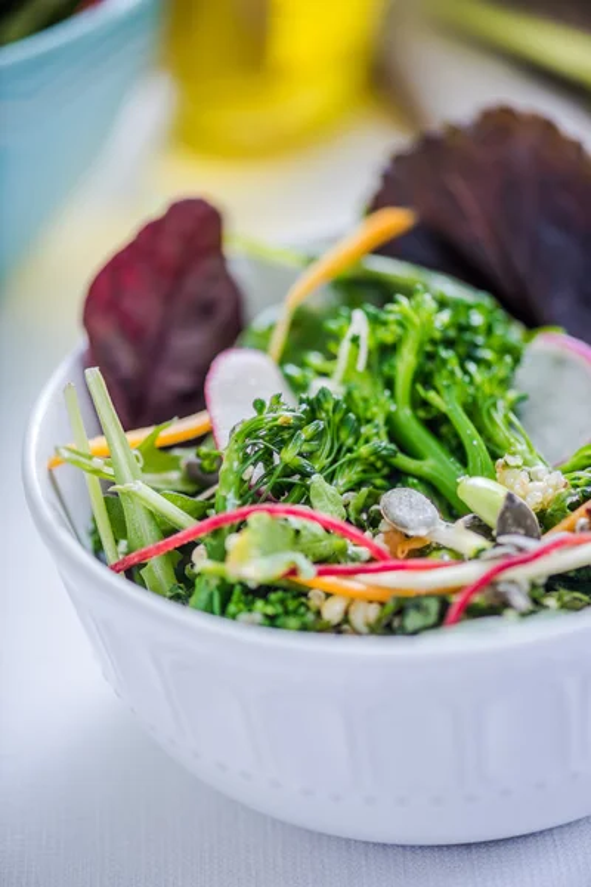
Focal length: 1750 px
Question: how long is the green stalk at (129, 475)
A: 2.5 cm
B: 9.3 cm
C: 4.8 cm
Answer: C

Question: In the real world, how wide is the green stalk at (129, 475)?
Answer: 0.6 cm

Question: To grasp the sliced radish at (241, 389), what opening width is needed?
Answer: 2.0 cm

